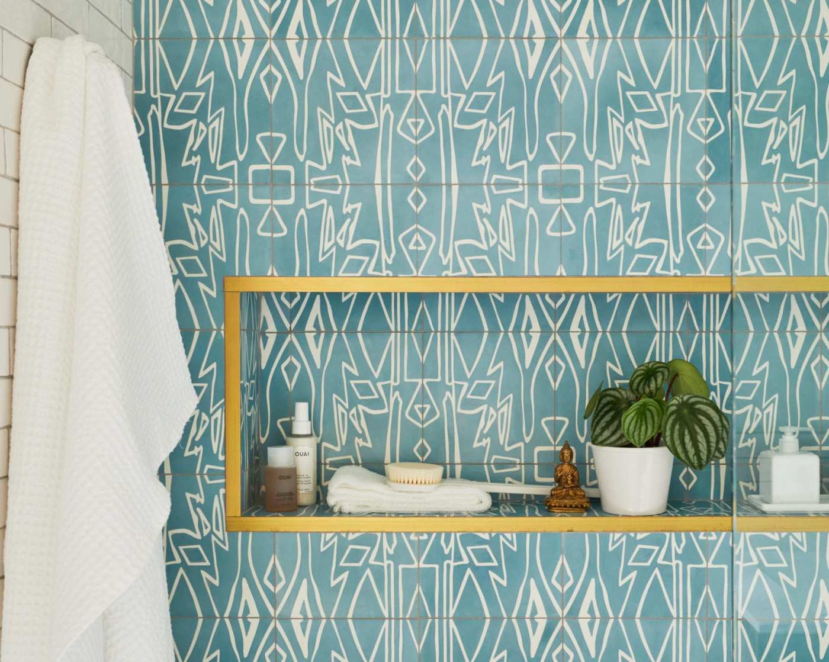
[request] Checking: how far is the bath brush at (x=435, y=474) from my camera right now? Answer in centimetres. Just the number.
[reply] 172.4
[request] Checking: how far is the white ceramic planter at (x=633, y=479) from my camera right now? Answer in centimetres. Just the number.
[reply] 168.7
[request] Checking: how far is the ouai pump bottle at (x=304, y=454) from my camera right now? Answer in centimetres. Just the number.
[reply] 176.4
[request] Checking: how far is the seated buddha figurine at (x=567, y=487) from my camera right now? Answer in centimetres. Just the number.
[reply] 173.7
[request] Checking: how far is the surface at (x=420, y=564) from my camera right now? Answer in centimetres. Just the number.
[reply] 170.2
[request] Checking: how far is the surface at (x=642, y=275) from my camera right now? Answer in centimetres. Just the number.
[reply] 169.4
